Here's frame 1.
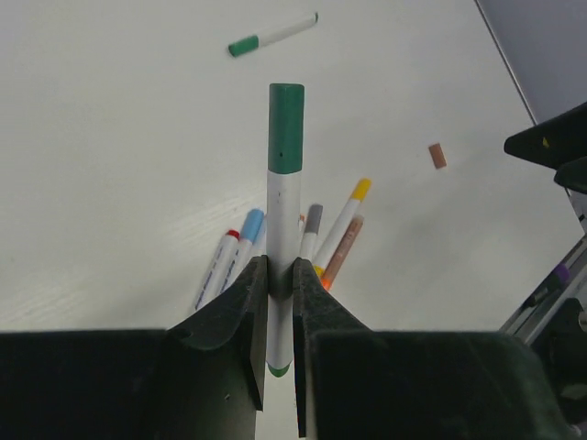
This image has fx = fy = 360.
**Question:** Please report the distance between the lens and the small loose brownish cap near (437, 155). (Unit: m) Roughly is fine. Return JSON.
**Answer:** {"result_m": 0.45}

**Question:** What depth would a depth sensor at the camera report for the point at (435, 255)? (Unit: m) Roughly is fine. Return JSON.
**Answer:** {"result_m": 0.42}

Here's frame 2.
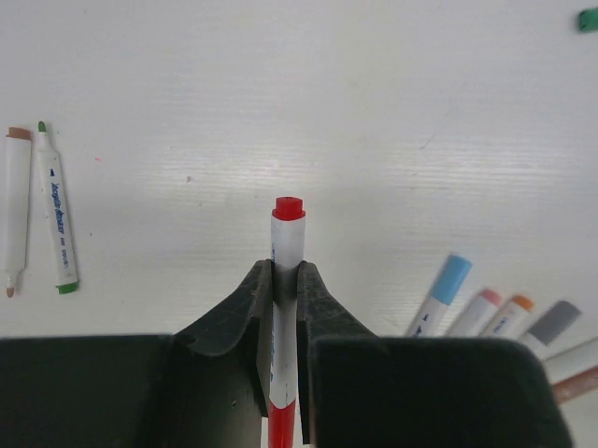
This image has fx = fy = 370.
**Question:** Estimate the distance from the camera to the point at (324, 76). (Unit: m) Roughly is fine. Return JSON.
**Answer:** {"result_m": 0.22}

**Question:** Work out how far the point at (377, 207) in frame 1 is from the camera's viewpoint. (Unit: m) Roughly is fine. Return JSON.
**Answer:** {"result_m": 0.39}

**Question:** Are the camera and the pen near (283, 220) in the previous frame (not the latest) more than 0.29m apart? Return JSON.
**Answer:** {"result": false}

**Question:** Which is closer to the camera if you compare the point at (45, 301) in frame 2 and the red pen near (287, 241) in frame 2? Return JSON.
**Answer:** {"result": "red pen near (287, 241) in frame 2"}

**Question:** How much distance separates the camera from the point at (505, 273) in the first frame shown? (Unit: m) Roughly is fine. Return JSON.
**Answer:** {"result_m": 0.47}

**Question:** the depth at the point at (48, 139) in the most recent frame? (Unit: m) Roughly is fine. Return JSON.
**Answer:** {"result_m": 0.24}

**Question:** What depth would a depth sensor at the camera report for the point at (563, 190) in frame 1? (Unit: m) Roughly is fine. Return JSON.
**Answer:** {"result_m": 0.59}

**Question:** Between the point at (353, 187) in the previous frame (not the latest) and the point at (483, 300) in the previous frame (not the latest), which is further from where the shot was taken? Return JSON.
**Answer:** {"result": "point at (483, 300) in the previous frame (not the latest)"}

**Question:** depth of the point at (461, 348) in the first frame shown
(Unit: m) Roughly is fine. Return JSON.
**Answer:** {"result_m": 0.03}

